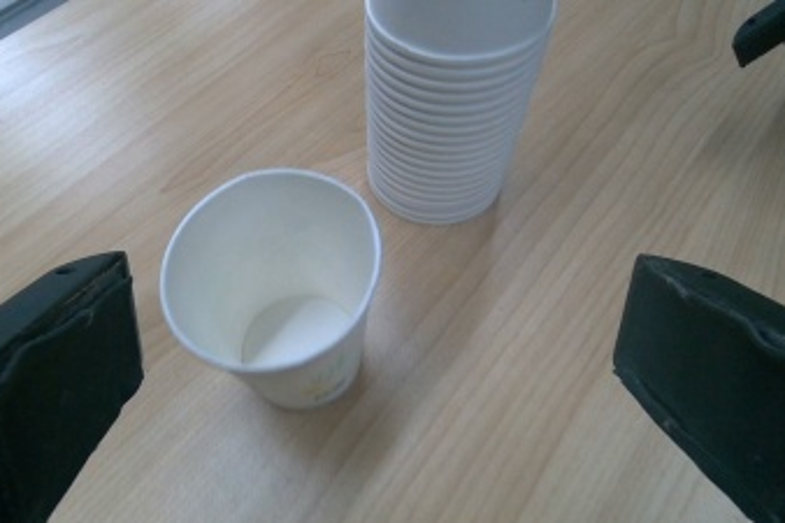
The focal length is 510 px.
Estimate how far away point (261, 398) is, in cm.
22.0
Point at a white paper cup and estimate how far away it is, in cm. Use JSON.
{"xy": [272, 254], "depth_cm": 21.7}
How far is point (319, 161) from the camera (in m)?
0.286
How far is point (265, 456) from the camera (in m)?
0.207
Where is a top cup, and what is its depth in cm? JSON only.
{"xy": [463, 33], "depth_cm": 16.9}
